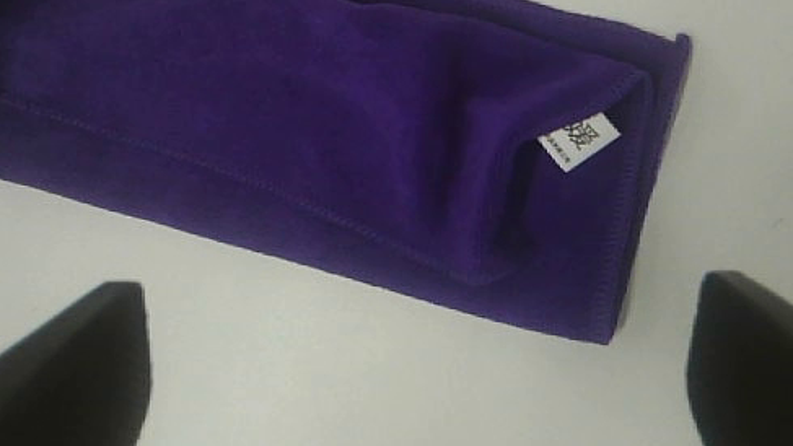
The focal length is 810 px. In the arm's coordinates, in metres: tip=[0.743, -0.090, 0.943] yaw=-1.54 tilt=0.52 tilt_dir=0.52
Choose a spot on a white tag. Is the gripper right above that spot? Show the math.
White tag: pixel (588, 140)
Where the gripper would land: (534, 255)
Offset right in the picture ≈ 0.020 m
Offset up in the picture ≈ 0.041 m
Picture right, in the arm's axes = (cos(yaw), sin(yaw)) = (cos(-1.54), sin(-1.54)) = (0.031, -1.000)
Picture up, in the arm's axes = (-sin(yaw), cos(yaw)) = (1.000, 0.031)
Move = offset right × picture right + offset up × picture up = 0.020 × (0.031, -1.000) + 0.041 × (1.000, 0.031) = (0.042, -0.019) m
Goal = tip + move = (0.743, -0.090) + (0.042, -0.019) = (0.785, -0.109) m
Length of the move = √(0.042² + (-0.019)²) = 0.046 m
Lined up (within 0.02 m)? 0.046 ≥ 0.02, so no
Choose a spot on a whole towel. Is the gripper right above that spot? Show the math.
Whole towel: pixel (269, 88)
Where the gripper would land: (534, 255)
Offset right in the picture ≈ -0.102 m
Offset up in the picture ≈ 0.063 m
Picture right, in the arm's axes = (cos(yaw), sin(yaw)) = (cos(-1.54), sin(-1.54)) = (0.031, -1.000)
Picture up, in the arm's axes = (-sin(yaw), cos(yaw)) = (1.000, 0.031)
Move = offset right × picture right + offset up × picture up = -0.102 × (0.031, -1.000) + 0.063 × (1.000, 0.031) = (0.060, 0.104) m
Goal = tip + move = (0.743, -0.090) + (0.060, 0.104) = (0.803, 0.014) m
Length of the move = √(0.060² + 0.104²) = 0.120 m
Lined up (within 0.02 m)? 0.120 ≥ 0.02, so no
